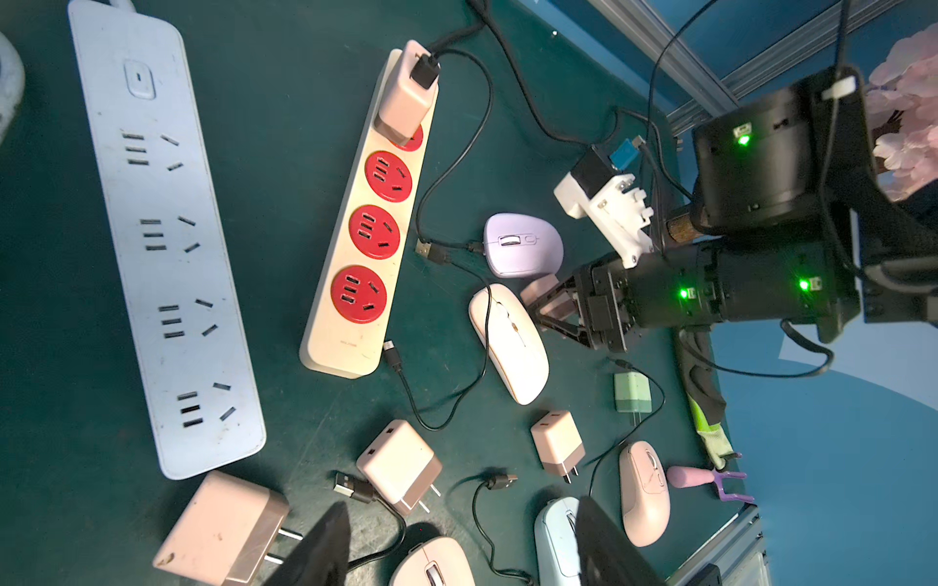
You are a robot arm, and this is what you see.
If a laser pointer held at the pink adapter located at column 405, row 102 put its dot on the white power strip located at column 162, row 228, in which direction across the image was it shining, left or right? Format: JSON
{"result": "left"}
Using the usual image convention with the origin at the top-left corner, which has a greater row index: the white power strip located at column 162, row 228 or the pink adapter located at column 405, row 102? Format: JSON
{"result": "the white power strip"}
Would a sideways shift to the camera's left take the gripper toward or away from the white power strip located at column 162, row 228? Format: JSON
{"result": "toward"}
